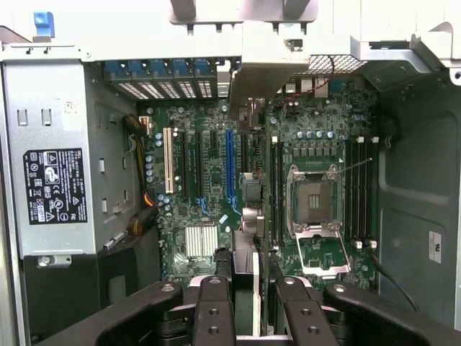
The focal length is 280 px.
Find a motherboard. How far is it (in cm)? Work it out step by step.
Pixel: (207, 167)
Endpoints: (152, 191), (376, 183)
Size in pixels = √((376 − 152)² + (191 − 183)²) = 224 px
Physical size ≈ 31.0 cm
Distance from the camera = focal length × physical size / size in pixels = 280 × 31.0 / 224 = 38.8 cm
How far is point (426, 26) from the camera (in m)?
0.400
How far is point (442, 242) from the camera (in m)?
0.282
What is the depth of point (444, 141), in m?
0.269
